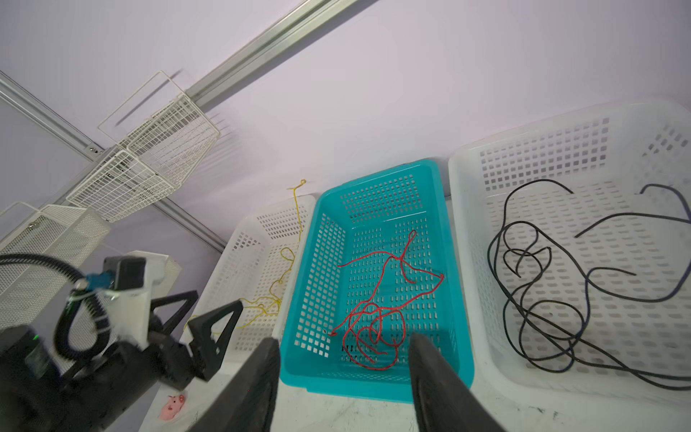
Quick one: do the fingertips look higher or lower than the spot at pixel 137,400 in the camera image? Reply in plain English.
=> In the camera image, the fingertips appear higher than the spot at pixel 137,400.
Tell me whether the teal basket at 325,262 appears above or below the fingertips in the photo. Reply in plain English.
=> In the photo, the teal basket at 325,262 is above the fingertips.
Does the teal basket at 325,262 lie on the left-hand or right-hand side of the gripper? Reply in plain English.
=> I'm going with left.
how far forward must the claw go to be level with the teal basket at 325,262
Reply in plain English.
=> Around 33.1 cm to go.
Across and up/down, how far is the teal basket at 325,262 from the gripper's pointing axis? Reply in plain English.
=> Move 2.8 cm to the left and 22.2 cm down.
